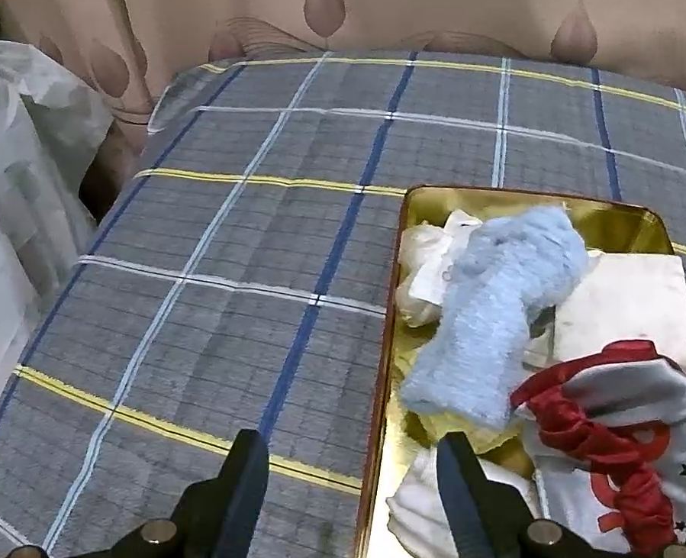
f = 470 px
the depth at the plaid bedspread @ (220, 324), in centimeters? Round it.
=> Maybe 30 cm.
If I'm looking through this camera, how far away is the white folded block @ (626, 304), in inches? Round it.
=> Maybe 8 in.
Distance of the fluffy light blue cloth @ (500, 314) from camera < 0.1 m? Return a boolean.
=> False
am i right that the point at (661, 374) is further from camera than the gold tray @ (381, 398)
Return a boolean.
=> False
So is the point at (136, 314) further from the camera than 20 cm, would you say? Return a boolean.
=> True
